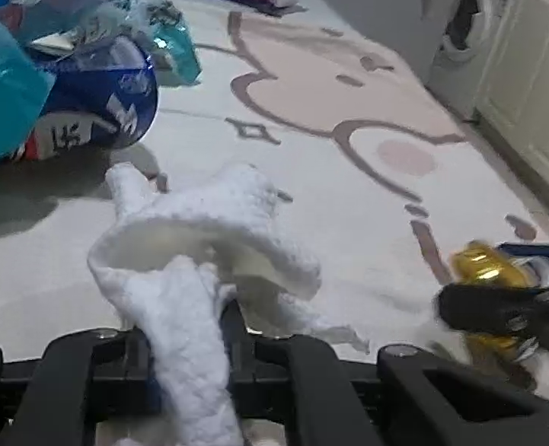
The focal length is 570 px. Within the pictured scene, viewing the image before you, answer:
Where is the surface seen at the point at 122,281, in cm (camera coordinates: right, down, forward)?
(-3.4, 1.4, 12.5)

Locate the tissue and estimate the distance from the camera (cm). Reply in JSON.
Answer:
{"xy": [202, 269], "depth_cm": 13.0}

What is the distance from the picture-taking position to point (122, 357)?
0.10m

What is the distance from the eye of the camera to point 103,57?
0.25m

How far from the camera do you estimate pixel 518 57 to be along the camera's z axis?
2.41 meters

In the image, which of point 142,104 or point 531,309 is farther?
point 142,104

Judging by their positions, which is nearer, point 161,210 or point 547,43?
point 161,210

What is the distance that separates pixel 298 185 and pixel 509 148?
8.061 ft

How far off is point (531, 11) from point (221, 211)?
2662mm

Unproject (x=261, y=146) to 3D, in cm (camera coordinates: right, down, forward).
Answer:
(-0.7, -4.6, 33.9)

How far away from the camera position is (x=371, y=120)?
41.8 cm

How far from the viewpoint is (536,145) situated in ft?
7.51

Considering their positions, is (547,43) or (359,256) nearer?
(359,256)

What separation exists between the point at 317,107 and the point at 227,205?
11.30 inches

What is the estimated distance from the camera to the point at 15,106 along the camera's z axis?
8.05 inches

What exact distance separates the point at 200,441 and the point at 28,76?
173 millimetres

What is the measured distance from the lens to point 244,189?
0.15 m

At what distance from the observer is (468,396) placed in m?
0.09
